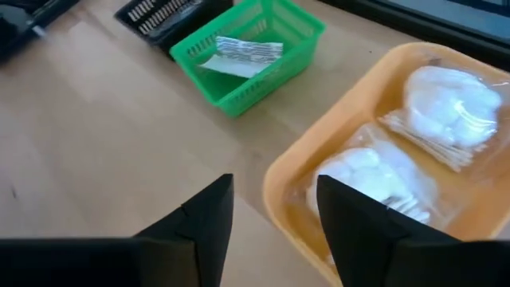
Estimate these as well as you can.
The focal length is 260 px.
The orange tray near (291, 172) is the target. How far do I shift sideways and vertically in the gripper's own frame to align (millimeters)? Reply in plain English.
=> To line the gripper up with the orange tray near (291, 172) in its own frame, it should move 21 millimeters right and 46 millimeters down.
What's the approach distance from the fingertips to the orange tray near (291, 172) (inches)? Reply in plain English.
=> The remaining forward travel before the fingers are even with the orange tray near (291, 172) is 4.1 inches.
